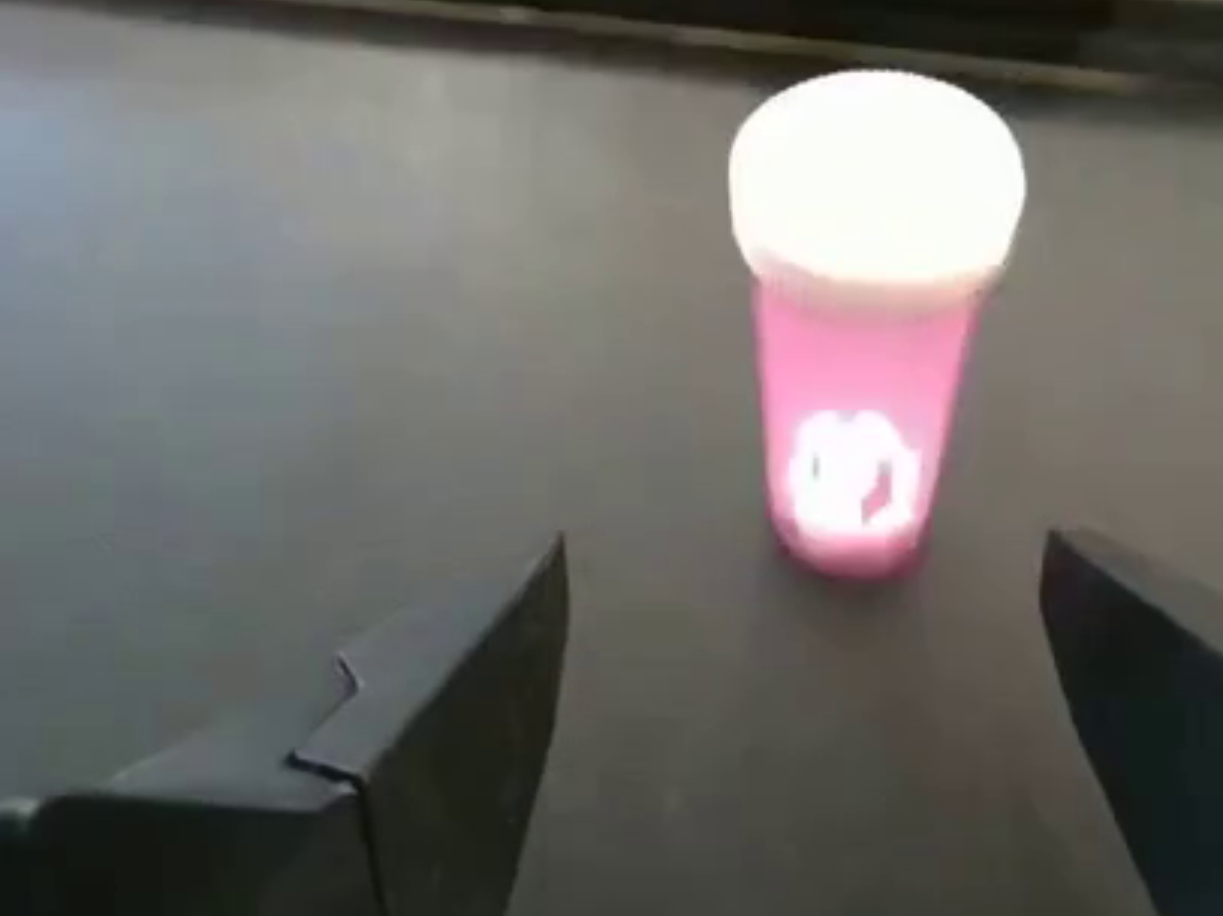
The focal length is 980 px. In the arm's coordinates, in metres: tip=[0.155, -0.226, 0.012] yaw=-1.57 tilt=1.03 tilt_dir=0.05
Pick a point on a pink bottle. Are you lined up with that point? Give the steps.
Pink bottle: at (878, 161)
Spot straight below the gripper: (830, 658)
Gap right in the picture ≈ 0.005 m
Gap up in the picture ≈ 0.021 m
Picture right, in the arm's axes = (cos(yaw), sin(yaw)) = (cos(-1.57), sin(-1.57)) = (0.001, -1.000)
Picture up, in the arm's axes = (-sin(yaw), cos(yaw)) = (1.000, 0.001)
Move = gap right · picture right + gap up · picture up = 0.005 · (0.001, -1.000) + 0.021 · (1.000, 0.001) = (0.021, -0.005) m
Goal = tip + move = (0.155, -0.226) + (0.021, -0.005) = (0.176, -0.231) m
Length of the move = √(0.021² + (-0.005)²) = 0.022 m
Lined up (within 0.02 m)? 0.022 ≥ 0.02, so no
